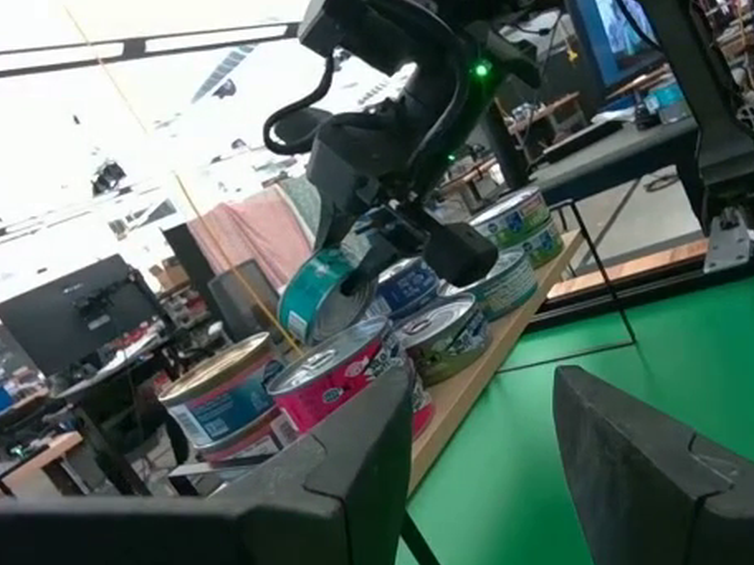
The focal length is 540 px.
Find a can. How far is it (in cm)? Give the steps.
Location: (319, 311)
Opposite edges: (290, 331), (354, 267)
Size in pixels = sqrt((354 - 290)^2 + (331 - 267)^2) = 91 px
Real size: about 7.0 cm
Depth = focal length * real size / size in pixels = 540 * 7.0 / 91 = 41.5 cm
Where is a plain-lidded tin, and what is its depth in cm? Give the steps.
Location: (217, 398)
Opposite edges: (179, 421), (278, 362)
Size in pixels = sqrt((278 - 179)^2 + (421 - 362)^2) = 115 px
Real size: about 7.3 cm
Depth = focal length * real size / size in pixels = 540 * 7.3 / 115 = 34.3 cm
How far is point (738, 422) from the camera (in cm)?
41.1
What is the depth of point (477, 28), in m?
0.341
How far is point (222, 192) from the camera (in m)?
5.007
